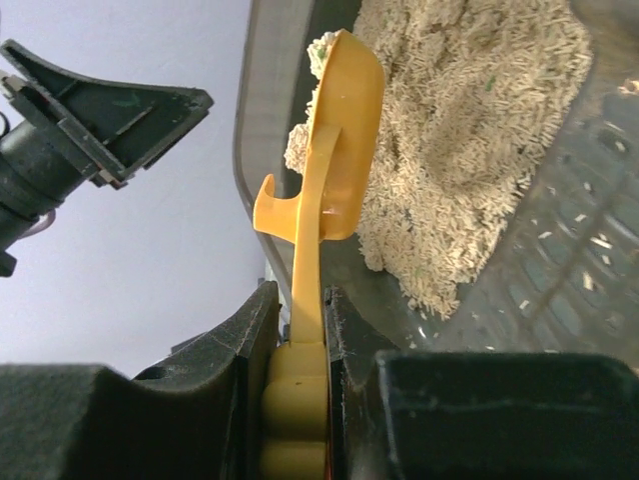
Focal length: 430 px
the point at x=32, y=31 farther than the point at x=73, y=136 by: 337 mm
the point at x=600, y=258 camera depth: 105 mm
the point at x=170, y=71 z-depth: 680 mm
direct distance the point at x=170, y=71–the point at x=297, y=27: 419 mm
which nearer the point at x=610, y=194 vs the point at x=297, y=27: The point at x=610, y=194
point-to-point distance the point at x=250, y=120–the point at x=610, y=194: 299 mm
